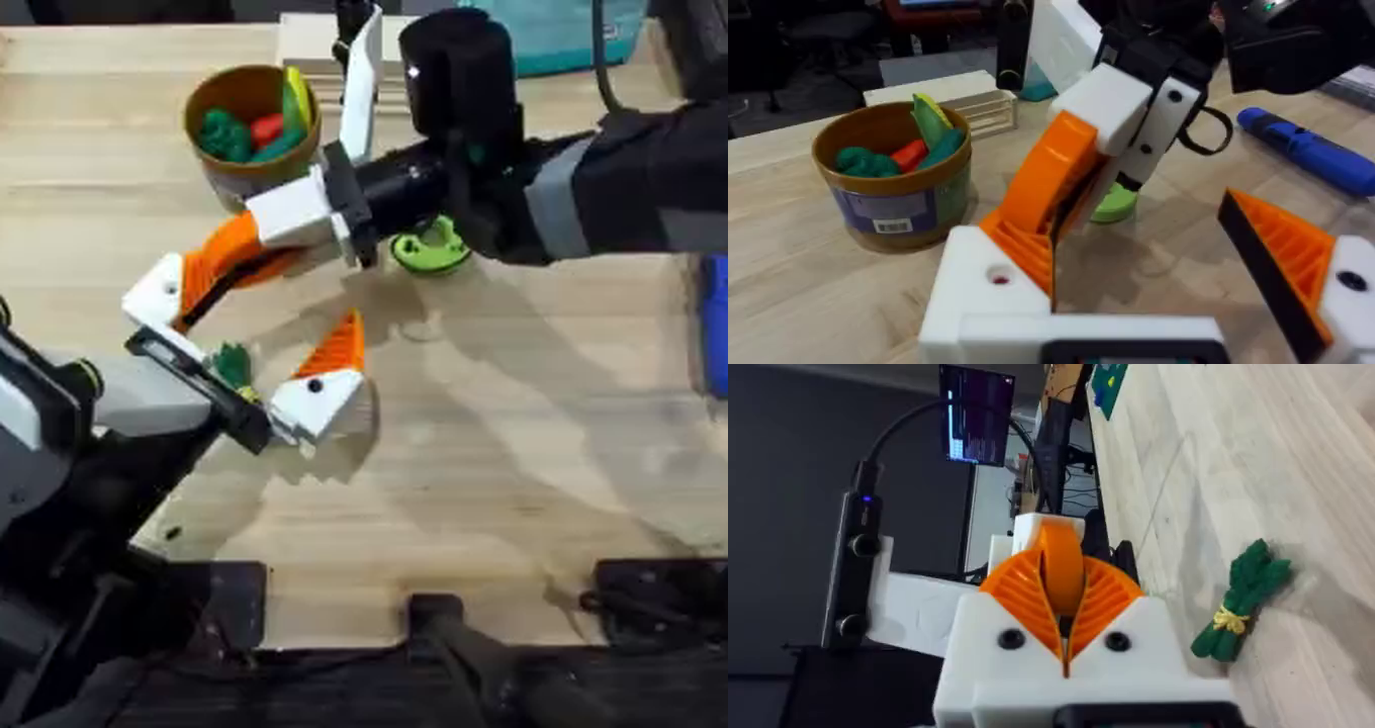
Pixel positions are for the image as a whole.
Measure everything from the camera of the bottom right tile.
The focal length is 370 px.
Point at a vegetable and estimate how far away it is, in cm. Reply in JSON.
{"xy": [1239, 601], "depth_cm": 26.6}
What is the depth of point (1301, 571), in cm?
23.8
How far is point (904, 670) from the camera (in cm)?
159.8
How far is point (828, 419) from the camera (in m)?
2.236
